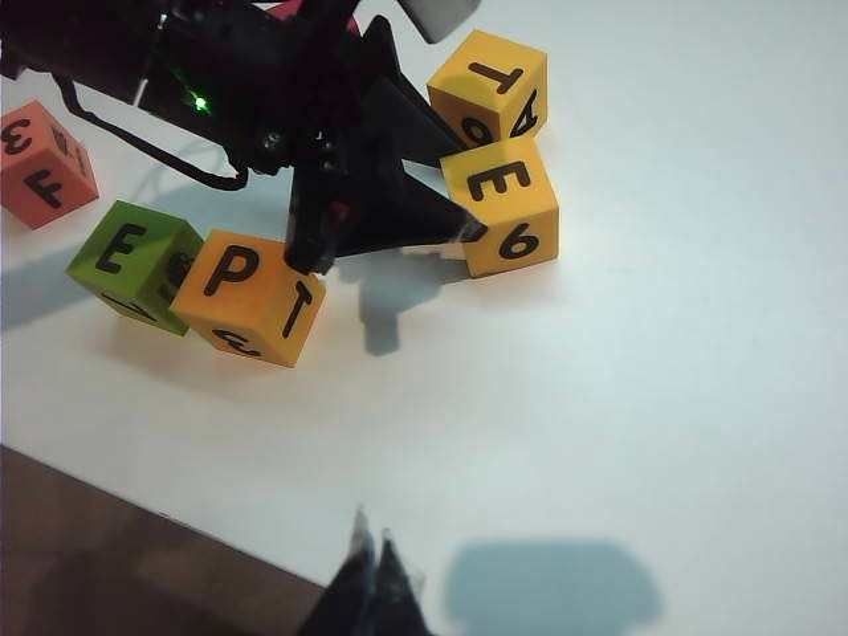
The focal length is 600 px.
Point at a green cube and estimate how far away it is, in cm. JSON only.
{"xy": [134, 261], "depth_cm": 32.1}
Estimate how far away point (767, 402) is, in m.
0.282
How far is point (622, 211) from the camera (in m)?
0.343
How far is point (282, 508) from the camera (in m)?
0.298
